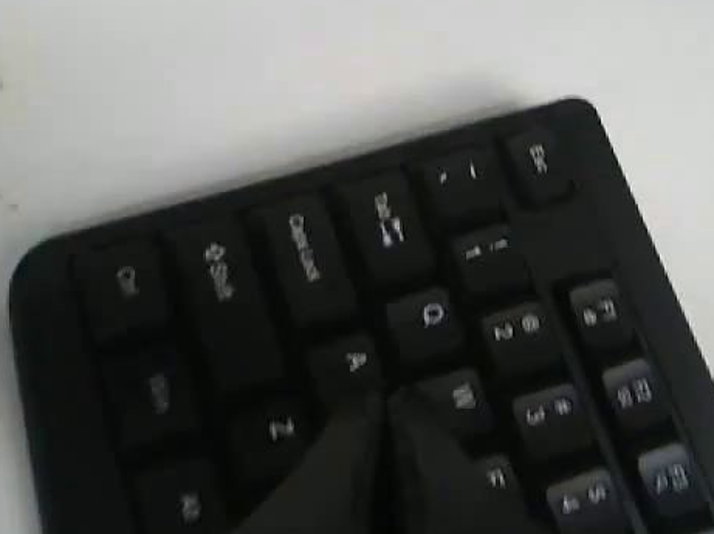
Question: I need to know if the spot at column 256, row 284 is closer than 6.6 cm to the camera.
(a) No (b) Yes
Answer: (a)

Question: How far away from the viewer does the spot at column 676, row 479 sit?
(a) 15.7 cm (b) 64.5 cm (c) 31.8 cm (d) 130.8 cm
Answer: (a)

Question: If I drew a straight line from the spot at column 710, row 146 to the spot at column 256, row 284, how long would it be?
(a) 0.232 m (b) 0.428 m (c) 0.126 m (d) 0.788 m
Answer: (c)

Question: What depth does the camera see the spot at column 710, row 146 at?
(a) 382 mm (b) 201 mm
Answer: (b)

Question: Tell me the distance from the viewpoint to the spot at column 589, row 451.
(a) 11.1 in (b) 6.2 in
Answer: (b)

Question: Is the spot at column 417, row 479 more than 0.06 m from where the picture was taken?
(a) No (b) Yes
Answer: (b)

